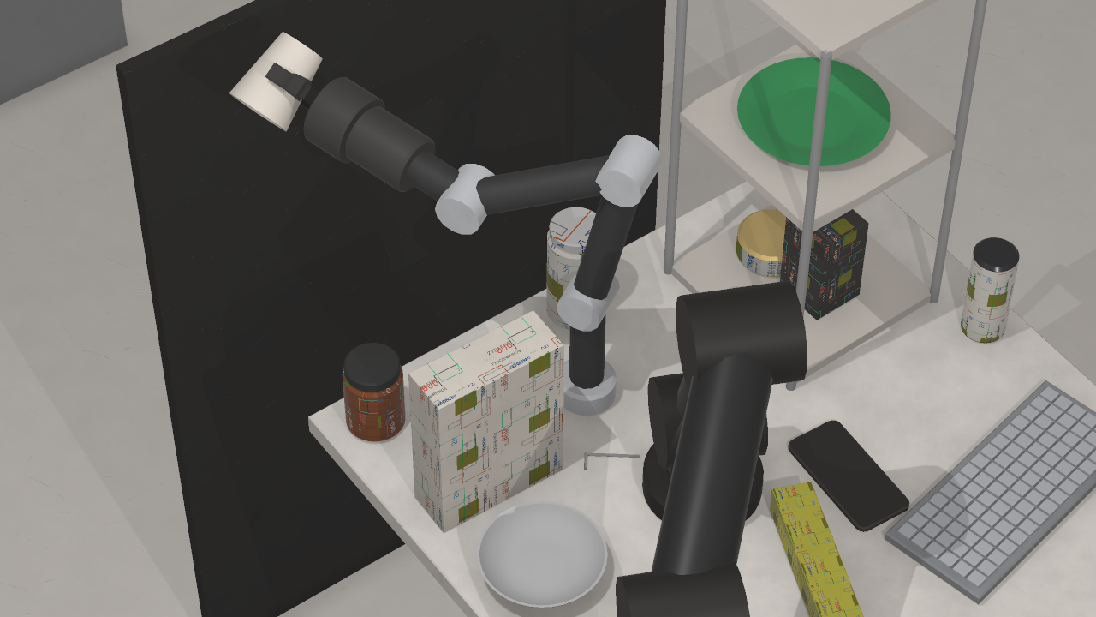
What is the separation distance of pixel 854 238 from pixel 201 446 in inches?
38.90

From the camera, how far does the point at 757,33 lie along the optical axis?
4.939 metres

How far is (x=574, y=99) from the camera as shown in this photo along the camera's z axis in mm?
3757

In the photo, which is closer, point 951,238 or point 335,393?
point 335,393

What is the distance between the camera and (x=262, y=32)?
3296mm

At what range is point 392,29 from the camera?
11.274ft

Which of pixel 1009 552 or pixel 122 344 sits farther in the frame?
pixel 122 344

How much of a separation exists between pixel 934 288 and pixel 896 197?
1.361 metres

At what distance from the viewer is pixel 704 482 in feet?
8.897

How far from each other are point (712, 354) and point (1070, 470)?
60.2 cm

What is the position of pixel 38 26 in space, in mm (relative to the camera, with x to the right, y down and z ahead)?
(-862, -475, 4749)

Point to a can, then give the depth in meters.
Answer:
(989, 290), 3.238 meters

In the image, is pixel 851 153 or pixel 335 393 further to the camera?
pixel 335 393

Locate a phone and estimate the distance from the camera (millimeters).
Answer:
(848,476), 3172 millimeters

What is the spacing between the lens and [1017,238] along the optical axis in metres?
4.620

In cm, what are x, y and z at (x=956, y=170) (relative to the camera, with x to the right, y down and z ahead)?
(46.2, -15.6, 318.3)

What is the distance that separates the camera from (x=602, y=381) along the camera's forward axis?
3227 millimetres

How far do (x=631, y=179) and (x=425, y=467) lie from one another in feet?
1.360

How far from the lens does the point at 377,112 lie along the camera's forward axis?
9.935ft
